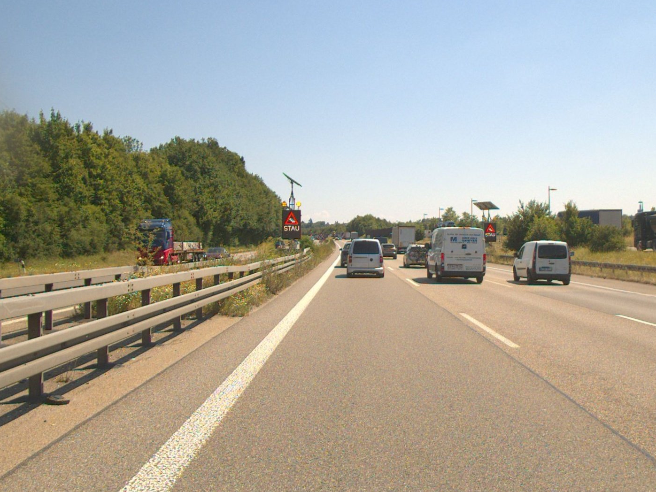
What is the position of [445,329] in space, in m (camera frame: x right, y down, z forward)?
(2.13, 1.46, 13.68)

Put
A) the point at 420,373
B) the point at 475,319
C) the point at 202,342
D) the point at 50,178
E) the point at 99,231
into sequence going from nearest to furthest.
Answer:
1. the point at 420,373
2. the point at 202,342
3. the point at 475,319
4. the point at 50,178
5. the point at 99,231

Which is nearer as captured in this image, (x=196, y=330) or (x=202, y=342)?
(x=202, y=342)

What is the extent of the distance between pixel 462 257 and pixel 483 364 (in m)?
21.2

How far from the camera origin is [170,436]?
20.4 feet

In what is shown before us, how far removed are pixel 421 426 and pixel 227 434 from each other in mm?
1635

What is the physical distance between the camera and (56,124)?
7395cm

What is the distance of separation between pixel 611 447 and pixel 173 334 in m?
8.87

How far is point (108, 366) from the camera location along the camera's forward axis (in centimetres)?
950

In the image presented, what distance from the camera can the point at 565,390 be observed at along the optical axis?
8.01m

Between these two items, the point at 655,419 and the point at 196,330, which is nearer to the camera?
the point at 655,419

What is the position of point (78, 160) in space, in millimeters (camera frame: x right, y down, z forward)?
(-25845, -8435, 80384)

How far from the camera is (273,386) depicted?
8322 millimetres

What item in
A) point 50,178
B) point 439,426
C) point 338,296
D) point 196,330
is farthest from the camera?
point 50,178

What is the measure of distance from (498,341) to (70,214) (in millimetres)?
65071

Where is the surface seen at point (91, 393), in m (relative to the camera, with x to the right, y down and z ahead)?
(-2.47, 1.47, 8.10)

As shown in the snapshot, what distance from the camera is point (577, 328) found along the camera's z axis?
14.0 meters

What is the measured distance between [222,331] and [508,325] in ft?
17.9

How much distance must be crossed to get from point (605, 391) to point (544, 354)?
8.86ft

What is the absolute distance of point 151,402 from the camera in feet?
24.8

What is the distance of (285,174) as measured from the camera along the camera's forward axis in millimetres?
55808

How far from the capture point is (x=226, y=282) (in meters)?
19.0

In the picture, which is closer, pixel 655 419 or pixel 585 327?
pixel 655 419
